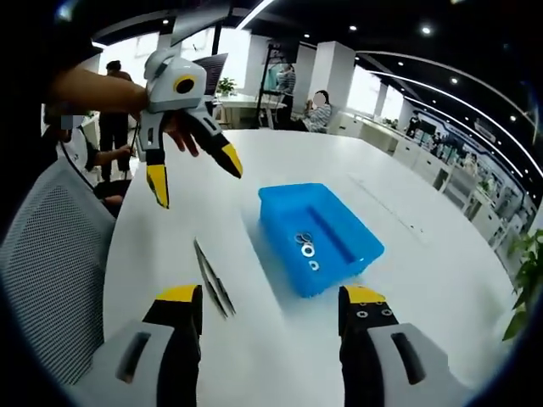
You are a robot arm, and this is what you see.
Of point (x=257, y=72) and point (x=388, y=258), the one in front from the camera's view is point (x=388, y=258).
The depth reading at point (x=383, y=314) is 5.6 centimetres.
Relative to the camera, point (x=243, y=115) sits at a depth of 250.4 centimetres.
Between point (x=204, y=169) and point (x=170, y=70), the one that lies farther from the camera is point (x=204, y=169).
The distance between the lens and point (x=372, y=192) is 44.1 centimetres.
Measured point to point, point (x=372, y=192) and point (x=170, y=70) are 50.8 centimetres apart.
